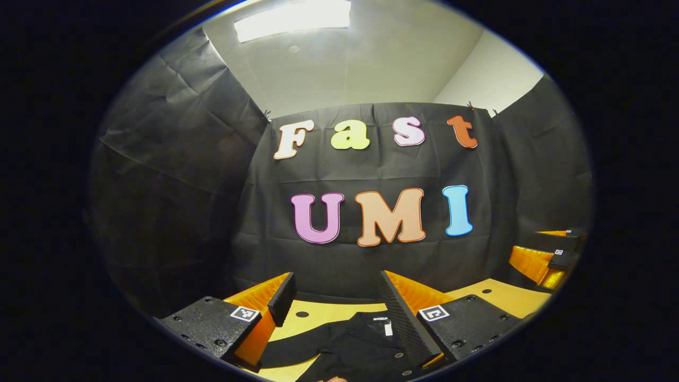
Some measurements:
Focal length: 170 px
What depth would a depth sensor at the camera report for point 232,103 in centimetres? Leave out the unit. 65.4
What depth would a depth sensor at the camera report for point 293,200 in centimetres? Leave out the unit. 90.0
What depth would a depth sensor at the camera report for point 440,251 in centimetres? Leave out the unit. 65.9
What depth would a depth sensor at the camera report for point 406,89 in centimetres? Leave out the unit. 163.0
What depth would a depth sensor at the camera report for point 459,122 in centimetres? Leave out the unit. 74.9
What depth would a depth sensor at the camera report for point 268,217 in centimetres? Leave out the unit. 90.9
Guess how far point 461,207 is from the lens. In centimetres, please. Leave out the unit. 67.2
